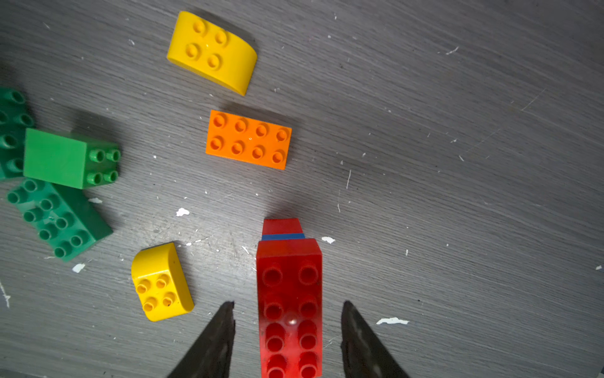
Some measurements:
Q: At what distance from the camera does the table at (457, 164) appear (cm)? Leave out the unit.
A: 19.2
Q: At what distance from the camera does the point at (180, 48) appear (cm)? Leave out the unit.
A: 14.9
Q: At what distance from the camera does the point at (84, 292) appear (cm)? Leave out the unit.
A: 19.2
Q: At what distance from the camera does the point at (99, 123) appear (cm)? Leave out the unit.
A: 17.1
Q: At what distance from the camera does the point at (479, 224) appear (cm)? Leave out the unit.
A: 20.1
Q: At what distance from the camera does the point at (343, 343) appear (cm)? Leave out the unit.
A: 9.2
